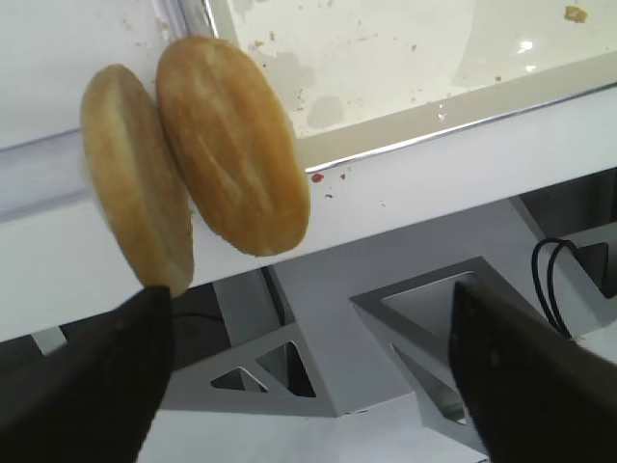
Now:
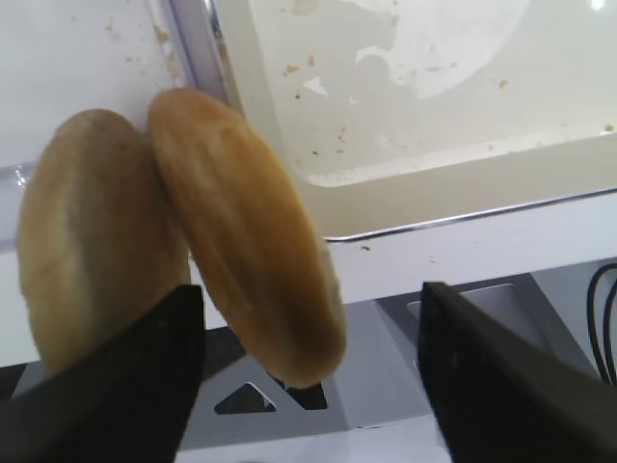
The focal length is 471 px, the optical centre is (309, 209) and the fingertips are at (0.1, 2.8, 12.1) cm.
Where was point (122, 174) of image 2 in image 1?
[141, 111]
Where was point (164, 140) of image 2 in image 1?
[171, 78]
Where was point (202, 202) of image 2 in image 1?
[202, 111]
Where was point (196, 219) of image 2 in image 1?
[196, 136]
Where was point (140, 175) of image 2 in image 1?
[151, 116]
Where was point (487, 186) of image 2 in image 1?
[413, 124]
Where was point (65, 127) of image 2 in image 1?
[101, 70]
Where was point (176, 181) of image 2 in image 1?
[180, 110]
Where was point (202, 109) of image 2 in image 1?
[200, 38]
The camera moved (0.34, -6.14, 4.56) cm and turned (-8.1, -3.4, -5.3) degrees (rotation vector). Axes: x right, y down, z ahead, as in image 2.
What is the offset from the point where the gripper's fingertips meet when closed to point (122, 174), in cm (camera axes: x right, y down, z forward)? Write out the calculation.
Same point in image 1: (141, 111)
Lens distortion: small
Without the rotation = (141, 111) rotated by (8.1, 3.4, 5.3) degrees = (179, 27)
Disparity in y = 27 - 174 = -147 px
Pixels from centre = 27 - 209 = -182 px
Depth = (focal length · move down - pixels from centre · move ahead) / disparity = (471 · (-6.14) - (-182) · 4.56) / (-147) = (-2891.94 - (-829.92)) / (-147) = -2062.02 / (-147) = 14.0 cm
Right of the camera = (x - centre x) · depth / focal length = (122 - 309) · 14.0 / 471 = -5.6 cm
Down from the camera = (y - centre y) · depth / focal length = (174 - 209) · 14.0 / 471 = -1.0 cm
Offset = (right, down, depth) - fingertips = (-5.6, -1.0, 14.0) - (0.1, 2.8, 12.1) = (-5.7, -3.8, 1.9) cm
Is that point where the fingertips would close? no
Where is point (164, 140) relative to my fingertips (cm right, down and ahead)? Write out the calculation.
Same point in image 1: (171, 78)
Lens distortion: small
Without the rotation = (171, 78) rotated by (8.1, 3.4, 5.3) degrees = (211, -6)
Disparity in y = -6 - 140 = -146 px
Pixels from centre = -6 - 209 = -215 px
Depth = (focal length · move down - pixels from centre · move ahead) / disparity = (471 · (-6.14) - (-215) · 4.56) / (-146) = (-2891.94 - (-980.4)) / (-146) = -1911.54 / (-146) = 13.1 cm
Right of the camera = (x - centre x) · depth / focal length = (164 - 309) · 13.1 / 471 = -4.0 cm
Down from the camera = (y - centre y) · depth / focal length = (140 - 209) · 13.1 / 471 = -1.9 cm
Offset = (right, down, depth) - fingertips = (-4.0, -1.9, 13.1) - (0.1, 2.8, 12.1) = (-4.1, -4.7, 1.0) cm
Is that point where the fingertips would close? no
